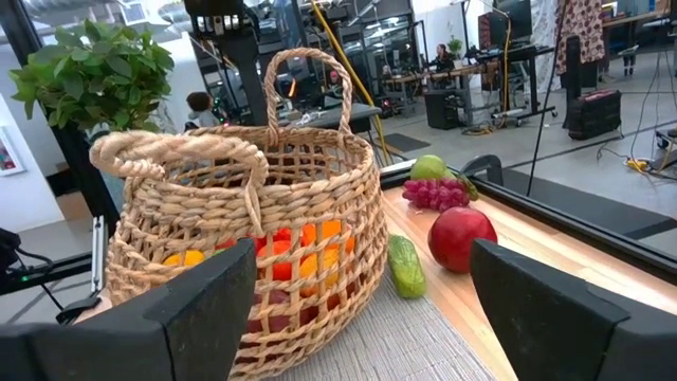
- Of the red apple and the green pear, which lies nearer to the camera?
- The red apple is closer to the camera.
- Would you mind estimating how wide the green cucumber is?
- About 37 mm across.
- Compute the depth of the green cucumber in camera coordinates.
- Approximately 408 mm.
